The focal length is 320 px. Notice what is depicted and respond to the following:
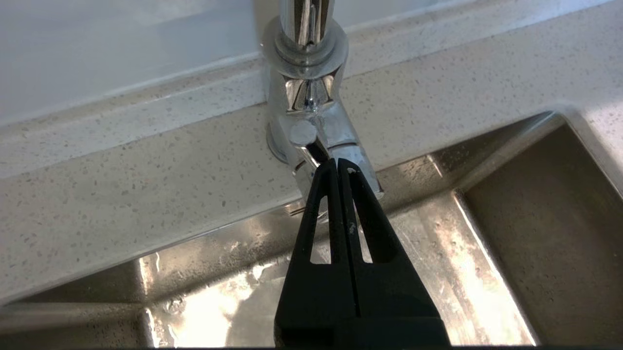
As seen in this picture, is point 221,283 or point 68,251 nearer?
point 68,251

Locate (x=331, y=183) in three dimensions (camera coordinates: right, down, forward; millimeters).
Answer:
(8, 2, 117)

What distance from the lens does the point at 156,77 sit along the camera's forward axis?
0.208 meters

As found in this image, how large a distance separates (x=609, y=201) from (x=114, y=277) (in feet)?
1.280

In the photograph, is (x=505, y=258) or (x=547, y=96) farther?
(x=505, y=258)

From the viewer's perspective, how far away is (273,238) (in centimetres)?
31.4

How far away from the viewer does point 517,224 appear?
0.345m

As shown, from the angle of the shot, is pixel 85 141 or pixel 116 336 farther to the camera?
pixel 116 336

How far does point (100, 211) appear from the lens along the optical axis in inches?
8.77

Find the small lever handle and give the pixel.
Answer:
(306, 141)

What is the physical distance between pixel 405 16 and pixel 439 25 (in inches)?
1.52

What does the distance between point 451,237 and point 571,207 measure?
15.6 centimetres

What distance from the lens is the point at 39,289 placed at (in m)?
0.207

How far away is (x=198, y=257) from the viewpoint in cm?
27.7

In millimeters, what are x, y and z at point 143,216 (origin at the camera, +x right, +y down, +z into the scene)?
(-118, 26, 224)

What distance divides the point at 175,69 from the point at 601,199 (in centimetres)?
34.0

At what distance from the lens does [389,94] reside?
26.4cm

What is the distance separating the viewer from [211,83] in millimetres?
225
